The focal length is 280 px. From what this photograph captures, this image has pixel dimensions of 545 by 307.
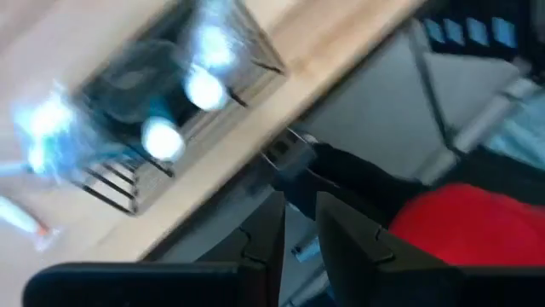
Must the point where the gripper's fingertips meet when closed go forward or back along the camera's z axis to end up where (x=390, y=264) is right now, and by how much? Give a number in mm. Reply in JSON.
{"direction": "back", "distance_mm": 57}

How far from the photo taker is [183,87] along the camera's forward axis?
0.185m

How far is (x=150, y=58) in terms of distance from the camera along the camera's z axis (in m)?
0.169

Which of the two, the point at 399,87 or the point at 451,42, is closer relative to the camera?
the point at 451,42

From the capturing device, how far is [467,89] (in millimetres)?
1781

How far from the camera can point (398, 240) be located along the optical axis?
6.6 cm

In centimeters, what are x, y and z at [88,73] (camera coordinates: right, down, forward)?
(-15.8, -7.0, 23.3)

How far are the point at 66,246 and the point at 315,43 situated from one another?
343mm

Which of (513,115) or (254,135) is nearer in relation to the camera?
(254,135)

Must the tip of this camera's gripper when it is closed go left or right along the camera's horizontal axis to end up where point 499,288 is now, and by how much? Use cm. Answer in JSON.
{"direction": "right", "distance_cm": 1.9}

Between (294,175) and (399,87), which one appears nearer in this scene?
(294,175)

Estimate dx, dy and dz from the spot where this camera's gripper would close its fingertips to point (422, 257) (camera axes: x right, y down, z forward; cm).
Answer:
(2.1, 0.2, -5.2)

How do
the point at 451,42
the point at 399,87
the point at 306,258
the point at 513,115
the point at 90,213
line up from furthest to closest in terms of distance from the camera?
the point at 513,115 → the point at 306,258 → the point at 399,87 → the point at 451,42 → the point at 90,213

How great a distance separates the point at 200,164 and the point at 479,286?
29.5 cm

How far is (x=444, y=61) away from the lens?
5.197 ft

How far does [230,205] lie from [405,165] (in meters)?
1.773

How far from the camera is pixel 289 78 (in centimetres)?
31.0

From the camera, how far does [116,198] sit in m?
0.287

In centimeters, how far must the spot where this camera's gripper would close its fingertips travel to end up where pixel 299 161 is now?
18.6

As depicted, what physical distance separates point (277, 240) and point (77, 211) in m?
0.290

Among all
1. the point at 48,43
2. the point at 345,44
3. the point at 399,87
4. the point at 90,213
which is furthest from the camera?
the point at 399,87

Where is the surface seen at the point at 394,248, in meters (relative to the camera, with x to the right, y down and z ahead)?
(0.027, 0.021, 0.061)

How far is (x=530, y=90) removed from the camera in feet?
6.608

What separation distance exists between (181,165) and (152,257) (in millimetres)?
127

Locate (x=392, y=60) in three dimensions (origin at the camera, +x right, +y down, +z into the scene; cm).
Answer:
(60.8, -49.3, 141.6)

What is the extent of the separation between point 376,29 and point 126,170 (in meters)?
0.324

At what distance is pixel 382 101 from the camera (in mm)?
1509
